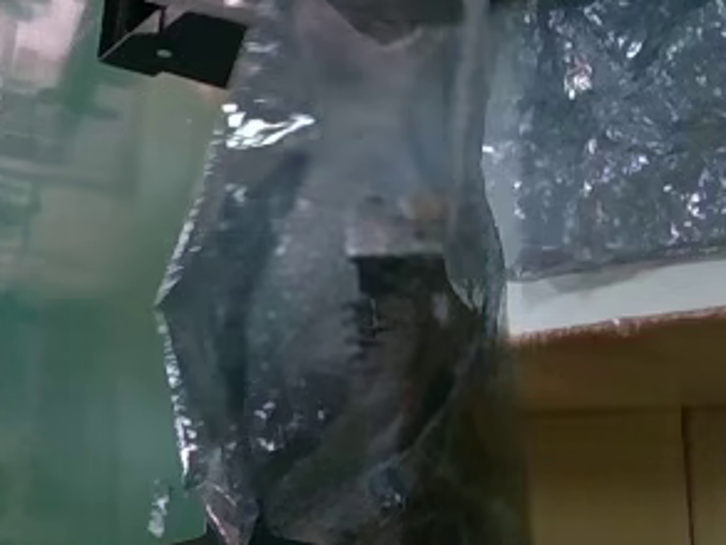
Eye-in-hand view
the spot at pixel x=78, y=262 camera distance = 348.8 centimetres
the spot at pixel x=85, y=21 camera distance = 387.2 centimetres
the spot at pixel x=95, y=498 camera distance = 301.1 centimetres
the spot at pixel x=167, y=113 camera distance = 307.1 centimetres
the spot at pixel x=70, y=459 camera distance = 322.3 centimetres
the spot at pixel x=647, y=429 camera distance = 46.5 centimetres
